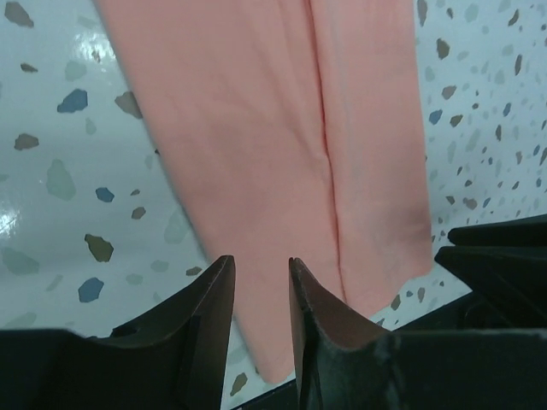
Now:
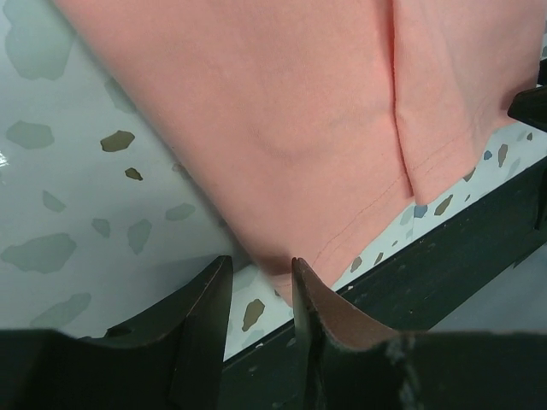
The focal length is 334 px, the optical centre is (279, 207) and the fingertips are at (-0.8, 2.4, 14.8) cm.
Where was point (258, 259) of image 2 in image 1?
[249, 344]
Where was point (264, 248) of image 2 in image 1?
[250, 341]
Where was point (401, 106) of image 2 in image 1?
[342, 263]
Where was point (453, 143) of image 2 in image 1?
[376, 286]
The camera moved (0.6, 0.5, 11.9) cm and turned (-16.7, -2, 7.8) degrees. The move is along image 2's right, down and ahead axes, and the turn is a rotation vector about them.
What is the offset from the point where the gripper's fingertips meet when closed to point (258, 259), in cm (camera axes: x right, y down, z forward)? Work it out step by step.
Match in image 1: (249, 344)
Lens distortion: small
With the camera's turn undone = (249, 344) rotated by (16.7, 2, -7.8) degrees = (274, 242)
Shift in y = 242 - 259 = -17 px
Pixels from centre = 242 - 207 = 35 px
Depth = (focal length * move down - pixels from centre * move ahead) / shift = (334 * 0.5 - 35 * 11.9) / (-17) = (167 - 416.5) / (-17) = -249.5 / (-17) = 14.7 cm
Right of the camera = (x - centre x) * depth / focal length = (258 - 279) * 14.7 / 334 = -0.9 cm
Down from the camera = (y - centre y) * depth / focal length = (259 - 207) * 14.7 / 334 = 2.3 cm
Offset = (right, down, depth) - fingertips = (-0.9, 2.3, 14.7) - (-0.8, 2.4, 14.8) = (-0.1, -0.1, -0.1) cm
Would closing now pinch that exact spot? yes
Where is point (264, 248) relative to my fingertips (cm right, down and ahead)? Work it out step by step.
Match in image 1: (250, 341)
Lens distortion: too large to triangulate
Estimated depth ≈ 15.0 cm
Right of the camera = (x - centre x) * depth / focal length = (264 - 279) * 15.0 / 334 = -0.7 cm
Down from the camera = (y - centre y) * depth / focal length = (248 - 207) * 15.0 / 334 = 1.8 cm
Offset = (right, down, depth) - fingertips = (-0.7, 1.8, 15.0) - (-0.8, 2.4, 14.8) = (0.1, -0.6, 0.2) cm
Would closing now pinch that exact spot? maybe
